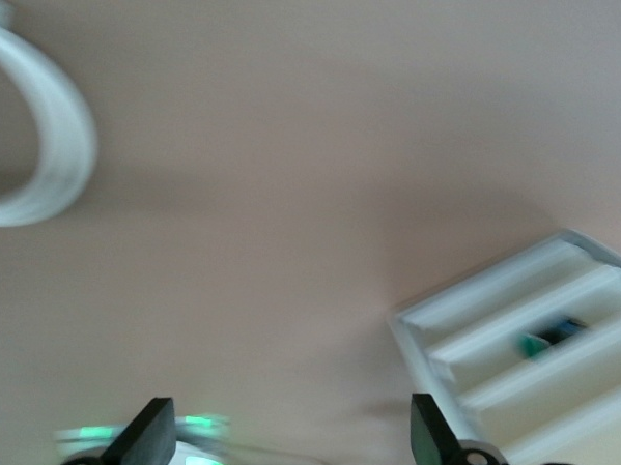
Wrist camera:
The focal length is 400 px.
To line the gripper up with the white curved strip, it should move 19.5 centimetres to the left and 16.0 centimetres up.
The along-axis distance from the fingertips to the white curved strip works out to 16.4 centimetres.
